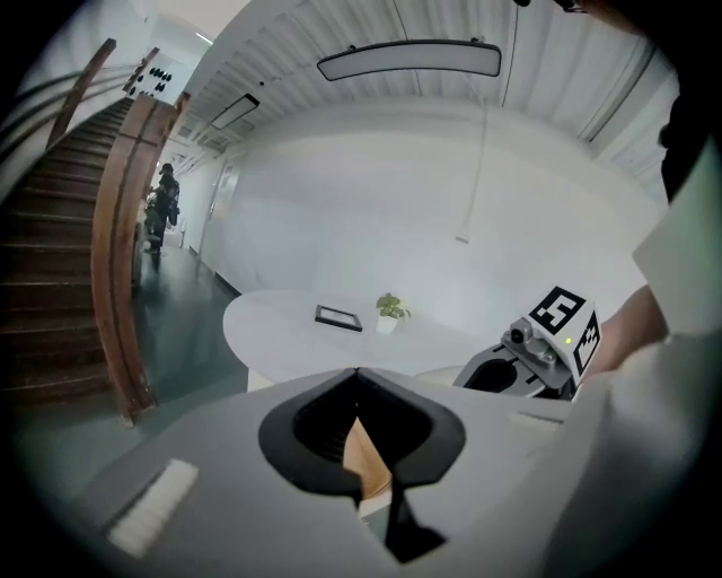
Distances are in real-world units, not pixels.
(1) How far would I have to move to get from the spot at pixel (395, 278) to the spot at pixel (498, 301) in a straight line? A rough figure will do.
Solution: 70 centimeters
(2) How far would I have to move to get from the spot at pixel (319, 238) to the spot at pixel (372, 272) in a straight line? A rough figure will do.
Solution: 58 centimeters
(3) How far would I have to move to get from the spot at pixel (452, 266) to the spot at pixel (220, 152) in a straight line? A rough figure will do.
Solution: 485 centimeters
